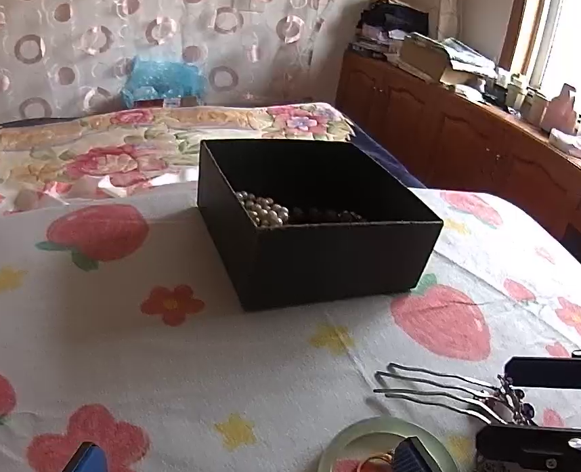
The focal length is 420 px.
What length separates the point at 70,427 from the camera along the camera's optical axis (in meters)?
0.149

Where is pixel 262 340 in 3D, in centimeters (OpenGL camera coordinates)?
(-1.5, -5.5, -21.5)

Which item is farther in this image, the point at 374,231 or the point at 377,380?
the point at 374,231

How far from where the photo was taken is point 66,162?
98.2 cm

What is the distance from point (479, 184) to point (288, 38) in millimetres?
1173

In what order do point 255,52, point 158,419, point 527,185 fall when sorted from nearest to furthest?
point 158,419
point 527,185
point 255,52

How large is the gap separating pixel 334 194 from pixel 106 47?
180.8 cm

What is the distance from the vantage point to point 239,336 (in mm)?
215

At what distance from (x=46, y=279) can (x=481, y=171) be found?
1.563 metres

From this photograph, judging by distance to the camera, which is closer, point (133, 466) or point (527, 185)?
point (133, 466)

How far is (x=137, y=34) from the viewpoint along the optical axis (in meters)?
1.723

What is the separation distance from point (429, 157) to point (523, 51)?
0.793m

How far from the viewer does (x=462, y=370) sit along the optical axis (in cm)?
22.4

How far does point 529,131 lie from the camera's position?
1.329 meters

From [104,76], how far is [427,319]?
195.2 cm

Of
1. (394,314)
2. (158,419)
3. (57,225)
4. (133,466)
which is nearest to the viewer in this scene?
(133,466)

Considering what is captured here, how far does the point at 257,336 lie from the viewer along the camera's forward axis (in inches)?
8.55

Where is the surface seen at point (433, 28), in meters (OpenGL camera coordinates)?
(0.743, 1.116, -1.903)

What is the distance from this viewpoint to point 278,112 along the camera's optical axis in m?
1.425

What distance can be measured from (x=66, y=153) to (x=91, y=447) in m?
1.138

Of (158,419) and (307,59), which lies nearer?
(158,419)

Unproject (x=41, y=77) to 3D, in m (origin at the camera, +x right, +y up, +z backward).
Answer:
(-1.095, 0.806, -1.589)

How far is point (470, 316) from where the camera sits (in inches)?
10.62
